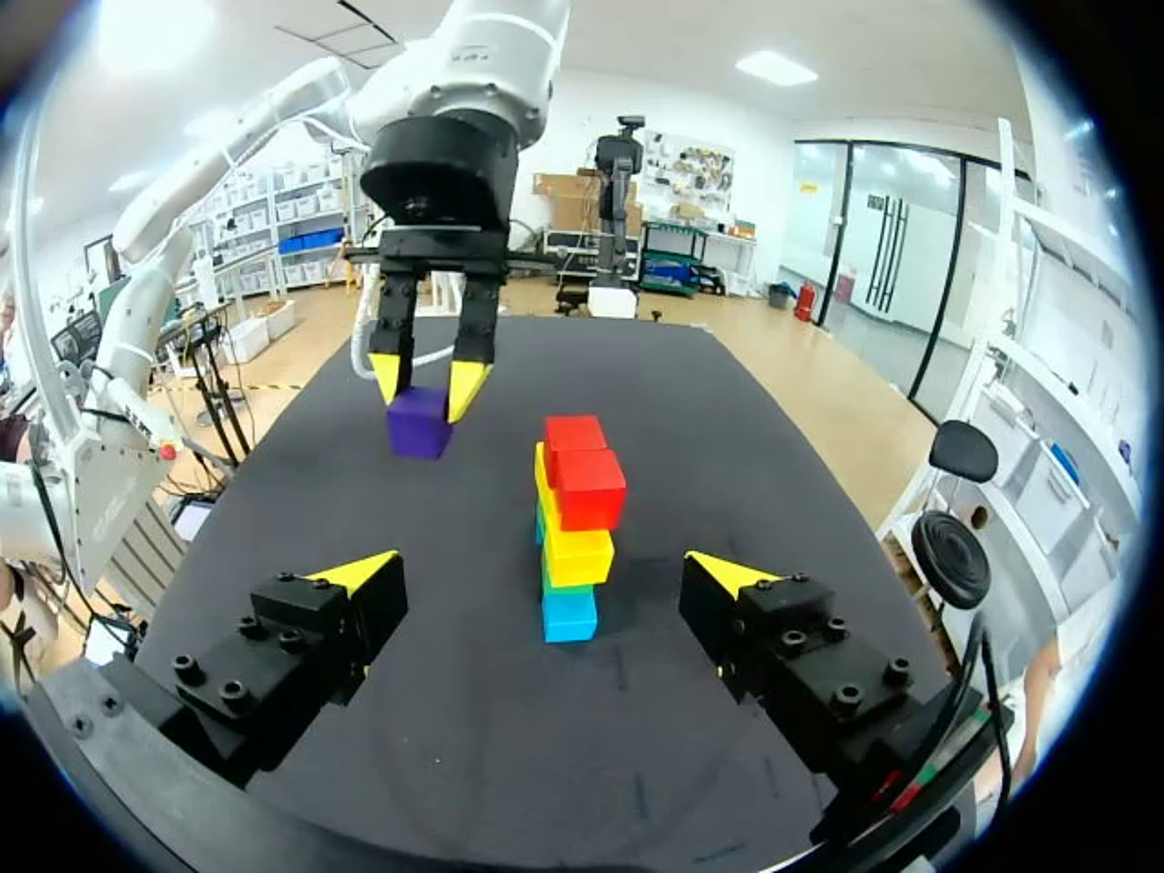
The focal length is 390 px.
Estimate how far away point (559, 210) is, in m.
3.37
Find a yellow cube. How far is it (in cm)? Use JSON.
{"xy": [579, 555], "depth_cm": 18.2}
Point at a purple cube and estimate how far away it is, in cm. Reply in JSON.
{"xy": [419, 410], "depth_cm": 20.1}
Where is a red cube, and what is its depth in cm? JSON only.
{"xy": [592, 486], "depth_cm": 17.9}
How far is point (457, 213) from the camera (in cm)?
17.9
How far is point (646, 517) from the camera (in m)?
0.32
